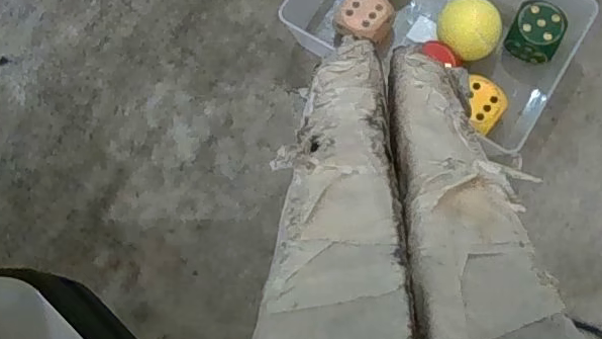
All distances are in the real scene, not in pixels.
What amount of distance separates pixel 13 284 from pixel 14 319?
0.020 m

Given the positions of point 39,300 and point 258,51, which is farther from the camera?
point 258,51

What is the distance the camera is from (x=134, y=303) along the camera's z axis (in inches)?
25.66

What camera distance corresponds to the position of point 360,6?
63.1 centimetres

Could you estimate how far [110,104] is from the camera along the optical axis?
690 millimetres

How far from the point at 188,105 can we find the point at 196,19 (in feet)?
0.318

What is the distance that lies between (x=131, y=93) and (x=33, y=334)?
0.337m

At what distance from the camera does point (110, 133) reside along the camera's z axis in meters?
0.685

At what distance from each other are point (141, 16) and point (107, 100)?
0.327ft

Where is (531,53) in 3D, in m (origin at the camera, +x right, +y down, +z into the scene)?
(0.227, -0.114, 0.623)

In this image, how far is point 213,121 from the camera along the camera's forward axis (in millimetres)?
676

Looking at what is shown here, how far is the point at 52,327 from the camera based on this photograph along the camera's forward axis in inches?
15.93

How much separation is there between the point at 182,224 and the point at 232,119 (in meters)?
0.116

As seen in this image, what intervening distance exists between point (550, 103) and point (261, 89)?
11.80 inches

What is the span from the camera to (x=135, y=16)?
705 millimetres

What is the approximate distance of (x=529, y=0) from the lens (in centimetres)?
61.9

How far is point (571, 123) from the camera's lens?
0.644 metres

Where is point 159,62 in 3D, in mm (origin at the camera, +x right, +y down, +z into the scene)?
(-152, -115, 694)

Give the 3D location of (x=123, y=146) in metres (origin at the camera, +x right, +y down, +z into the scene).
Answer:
(-0.184, -0.025, 0.681)
